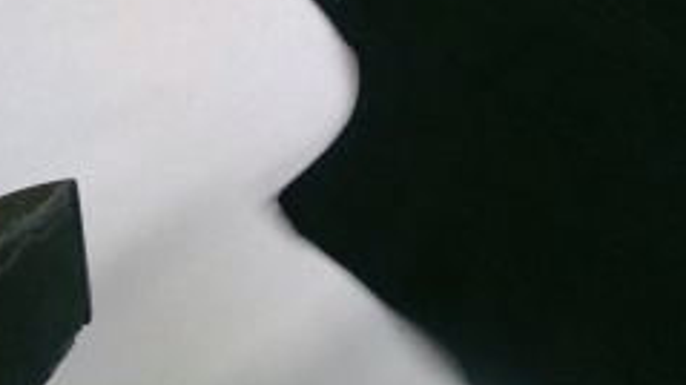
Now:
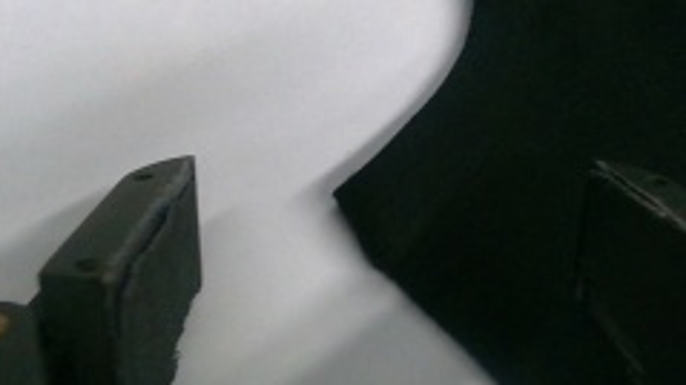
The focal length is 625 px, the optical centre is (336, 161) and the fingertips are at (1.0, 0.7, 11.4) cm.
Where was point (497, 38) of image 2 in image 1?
[371, 107]
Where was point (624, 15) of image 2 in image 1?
[454, 85]
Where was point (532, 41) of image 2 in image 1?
[393, 107]
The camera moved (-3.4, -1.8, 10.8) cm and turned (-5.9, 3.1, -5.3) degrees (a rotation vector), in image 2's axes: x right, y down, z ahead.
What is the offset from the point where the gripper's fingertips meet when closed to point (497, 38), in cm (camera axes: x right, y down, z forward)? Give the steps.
Same point in image 1: (371, 107)
Lens distortion: small
Without the rotation = (371, 107) rotated by (5.9, -3.1, 5.3) degrees = (345, 44)
Shift in x = 345 - 497 = -152 px
Pixels from centre = 345 - 336 = 9 px
Depth = (focal length * move right - pixels from centre * move ahead) / shift = (625 * (-3.4) - 9 * 10.8) / (-152) = (-2125 - 97.2) / (-152) = -2222.2 / (-152) = 14.6 cm
Right of the camera = (x - centre x) * depth / focal length = (497 - 336) * 14.6 / 625 = 3.8 cm
Down from the camera = (y - centre y) * depth / focal length = (38 - 161) * 14.6 / 625 = -2.9 cm
Offset = (right, down, depth) - fingertips = (3.8, -2.9, 14.6) - (1.0, 0.7, 11.4) = (2.8, -3.6, 3.2) cm
If I closed now, would that point be between the fingertips? no
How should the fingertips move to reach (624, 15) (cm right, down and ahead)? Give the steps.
Same point in image 1: (454, 85)
Lens distortion: small
Without the rotation = (454, 85) rotated by (5.9, -3.1, 5.3) degrees = (431, 30)
Shift in x = 431 - 624 = -193 px
Pixels from centre = 431 - 336 = 95 px
Depth = (focal length * move right - pixels from centre * move ahead) / shift = (625 * (-3.4) - 95 * 10.8) / (-193) = (-2125 - 1026) / (-193) = -3151 / (-193) = 16.3 cm
Right of the camera = (x - centre x) * depth / focal length = (624 - 336) * 16.3 / 625 = 7.5 cm
Down from the camera = (y - centre y) * depth / focal length = (15 - 161) * 16.3 / 625 = -3.8 cm
Offset = (right, down, depth) - fingertips = (7.5, -3.8, 16.3) - (1.0, 0.7, 11.4) = (6.5, -4.5, 4.9) cm
If I closed now, would that point be between the fingertips? no
